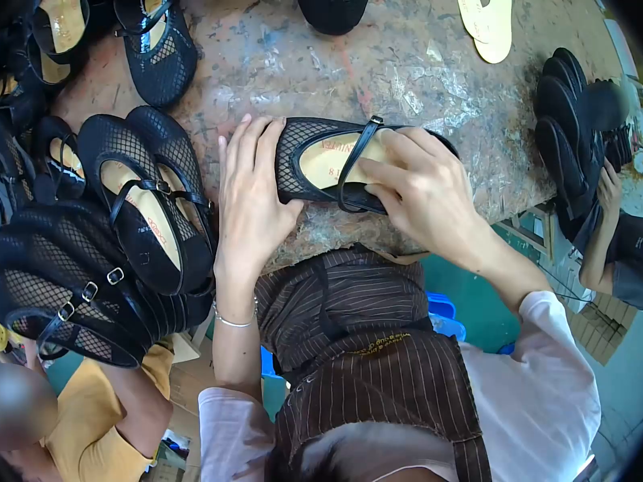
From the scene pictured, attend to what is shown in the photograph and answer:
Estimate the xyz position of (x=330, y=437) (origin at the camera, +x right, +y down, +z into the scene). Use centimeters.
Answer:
(1.0, 17.0, 16.5)

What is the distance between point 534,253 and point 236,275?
181.8 cm

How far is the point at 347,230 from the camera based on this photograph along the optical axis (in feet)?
1.023

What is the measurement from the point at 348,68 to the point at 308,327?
356 mm

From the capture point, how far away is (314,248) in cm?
32.2

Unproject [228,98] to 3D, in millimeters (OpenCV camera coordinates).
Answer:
(-107, -167, 239)

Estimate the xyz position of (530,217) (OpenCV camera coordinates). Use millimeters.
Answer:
(1256, -147, 1085)

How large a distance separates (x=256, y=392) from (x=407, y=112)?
1.417ft

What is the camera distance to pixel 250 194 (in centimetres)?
21.6

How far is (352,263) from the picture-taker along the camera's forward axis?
40.2 cm

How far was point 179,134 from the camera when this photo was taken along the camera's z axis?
223 mm

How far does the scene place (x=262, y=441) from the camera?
18.7 centimetres

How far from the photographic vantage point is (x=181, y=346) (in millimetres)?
616

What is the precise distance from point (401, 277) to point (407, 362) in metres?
0.198

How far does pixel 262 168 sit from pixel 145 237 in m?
0.164

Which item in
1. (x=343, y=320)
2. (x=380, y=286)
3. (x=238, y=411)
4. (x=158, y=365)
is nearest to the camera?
(x=238, y=411)

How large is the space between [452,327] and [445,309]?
4.47 inches

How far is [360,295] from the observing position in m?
0.360

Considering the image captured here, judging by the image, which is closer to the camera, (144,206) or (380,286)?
(144,206)

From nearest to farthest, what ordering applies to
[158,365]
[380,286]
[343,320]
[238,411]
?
[238,411], [343,320], [380,286], [158,365]

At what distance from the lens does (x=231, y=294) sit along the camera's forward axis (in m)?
0.237

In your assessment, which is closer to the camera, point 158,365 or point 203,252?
point 203,252
